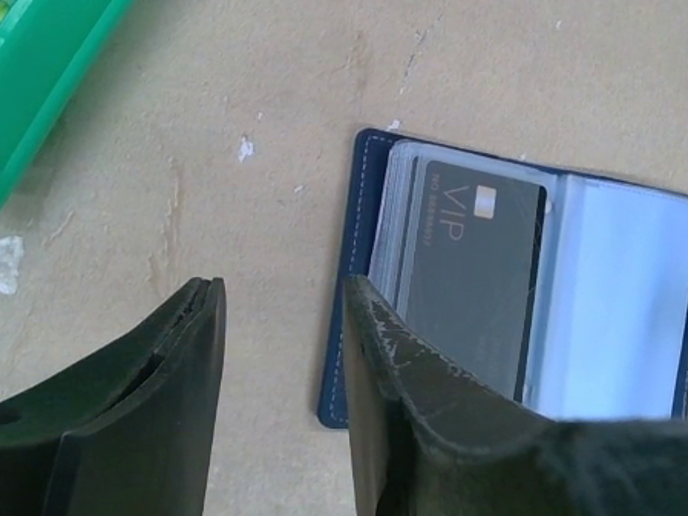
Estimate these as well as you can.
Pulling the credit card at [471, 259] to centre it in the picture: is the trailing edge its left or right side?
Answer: right
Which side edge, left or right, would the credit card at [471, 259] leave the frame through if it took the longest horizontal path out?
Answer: left
